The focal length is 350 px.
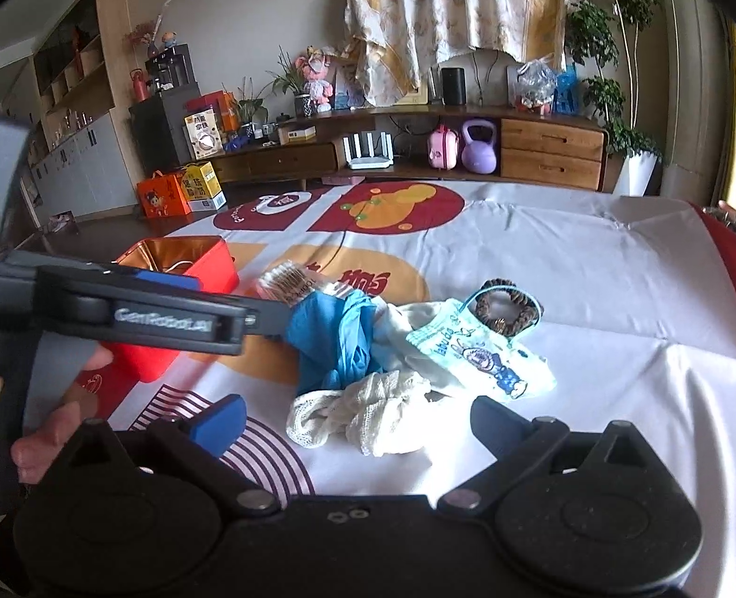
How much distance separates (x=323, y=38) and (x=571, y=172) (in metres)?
1.543

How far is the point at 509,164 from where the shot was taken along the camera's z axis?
4.878 ft

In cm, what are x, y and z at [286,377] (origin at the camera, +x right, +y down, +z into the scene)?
(-6.8, 6.5, 28.4)

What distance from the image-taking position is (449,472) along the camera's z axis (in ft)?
0.642

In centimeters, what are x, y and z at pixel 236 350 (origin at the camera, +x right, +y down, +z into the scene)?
(-5.0, 1.9, 12.6)

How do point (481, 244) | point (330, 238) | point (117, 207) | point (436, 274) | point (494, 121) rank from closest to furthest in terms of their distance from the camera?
point (436, 274) → point (481, 244) → point (330, 238) → point (494, 121) → point (117, 207)

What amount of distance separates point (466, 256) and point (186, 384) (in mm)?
334

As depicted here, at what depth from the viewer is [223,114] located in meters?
2.042

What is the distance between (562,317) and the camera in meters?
0.303

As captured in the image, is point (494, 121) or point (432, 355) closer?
point (432, 355)

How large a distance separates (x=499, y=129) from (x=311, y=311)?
1553 millimetres

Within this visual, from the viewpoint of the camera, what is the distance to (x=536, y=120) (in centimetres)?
131.3

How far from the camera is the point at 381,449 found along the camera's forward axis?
7.62 inches

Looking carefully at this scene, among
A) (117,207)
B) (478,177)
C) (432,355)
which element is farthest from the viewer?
(117,207)

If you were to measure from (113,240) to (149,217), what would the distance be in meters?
0.343

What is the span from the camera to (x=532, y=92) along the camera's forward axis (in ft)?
4.329

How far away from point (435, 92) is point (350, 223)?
157.1 centimetres

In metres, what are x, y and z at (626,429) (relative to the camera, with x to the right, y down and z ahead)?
(0.071, 0.034, 0.072)

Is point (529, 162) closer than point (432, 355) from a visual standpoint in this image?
No

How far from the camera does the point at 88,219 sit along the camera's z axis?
2.884 metres

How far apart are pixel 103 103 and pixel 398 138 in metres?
2.666

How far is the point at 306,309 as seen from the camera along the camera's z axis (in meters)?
0.278

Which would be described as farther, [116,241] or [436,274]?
[116,241]
